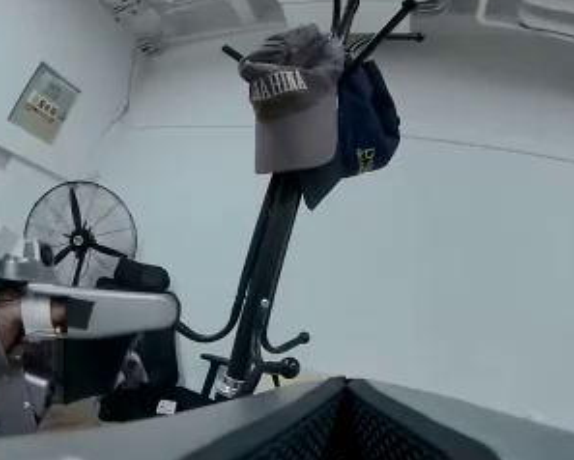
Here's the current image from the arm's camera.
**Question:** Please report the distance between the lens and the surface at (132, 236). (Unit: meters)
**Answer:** 1.97 meters

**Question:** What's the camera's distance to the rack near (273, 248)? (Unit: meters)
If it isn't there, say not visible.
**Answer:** 0.39 meters

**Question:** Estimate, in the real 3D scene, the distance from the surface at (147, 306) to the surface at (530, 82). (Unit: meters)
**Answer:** 2.16 meters

